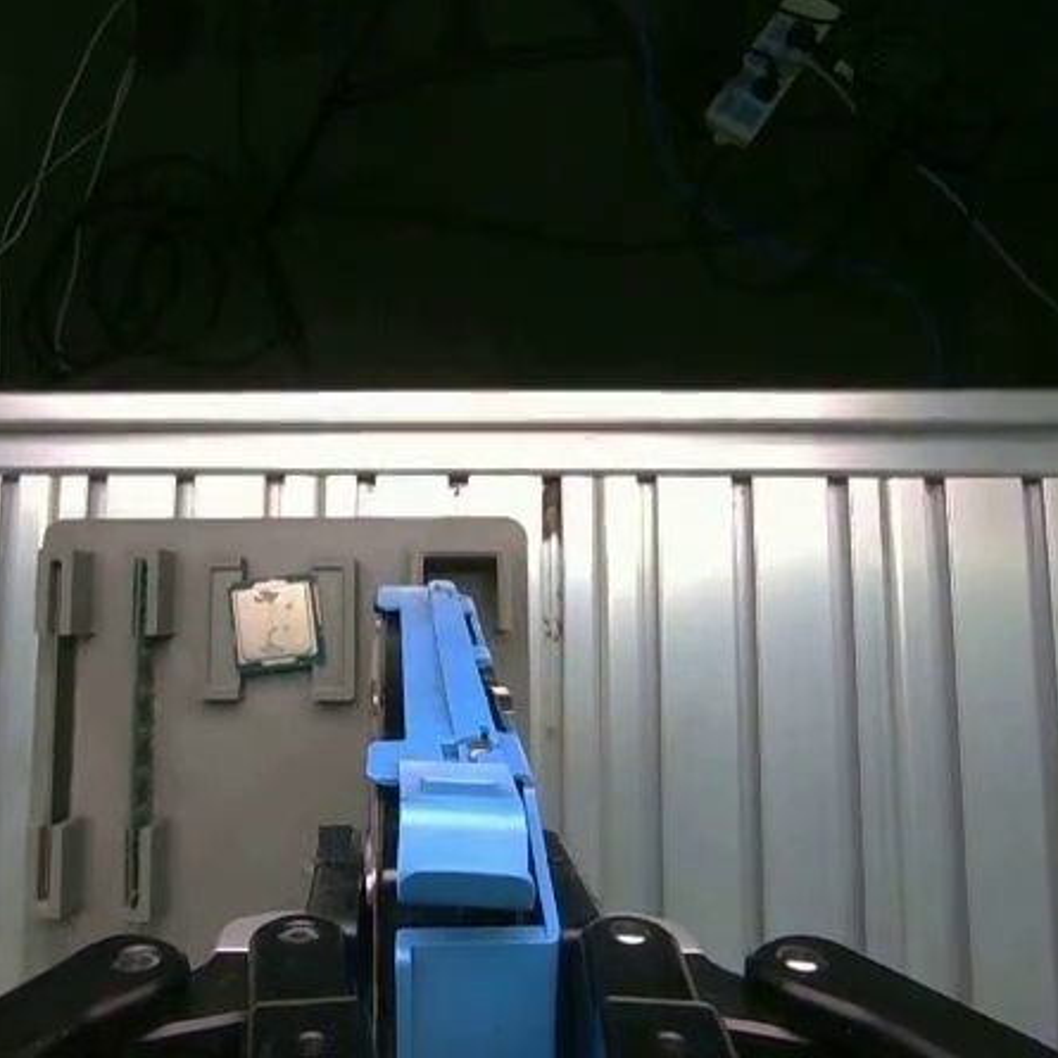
The true width of the small chip is 1.4 inches.
